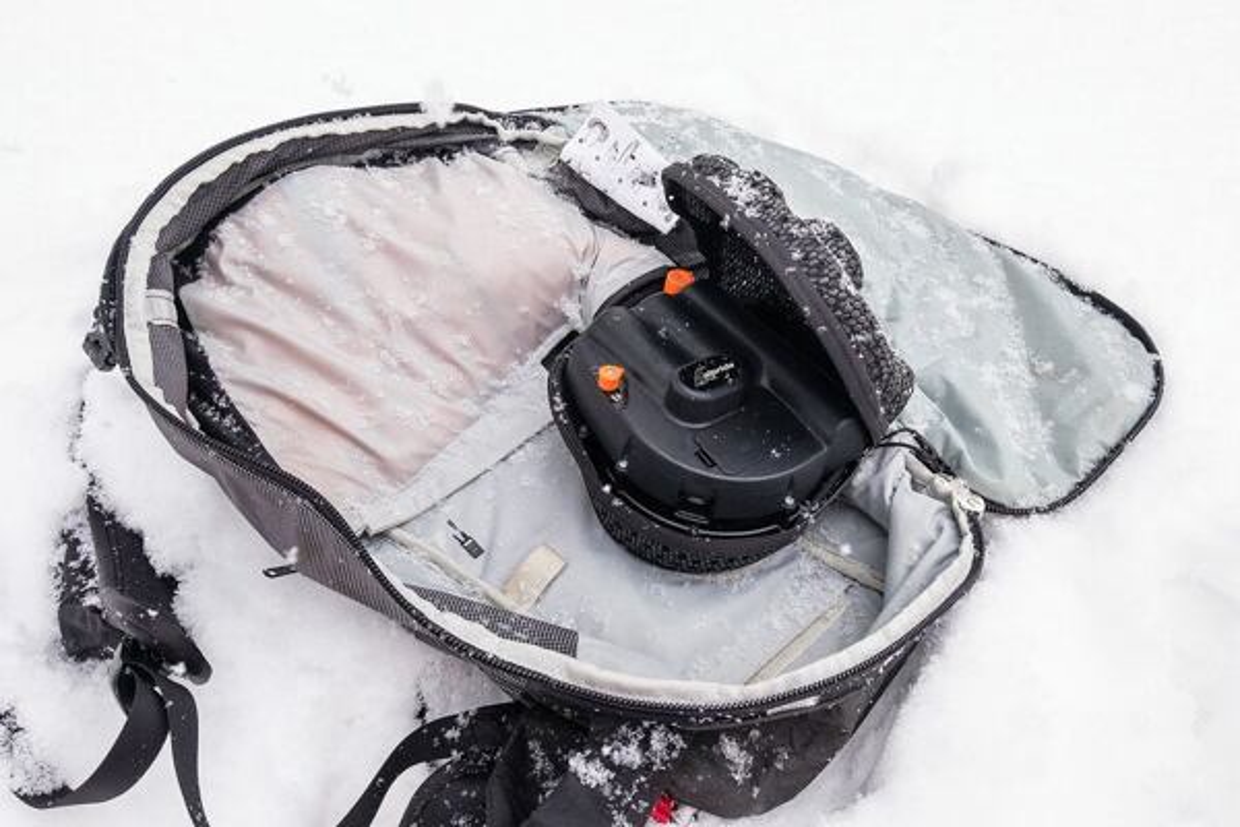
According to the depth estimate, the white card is eighty-six centimetres from the camera.
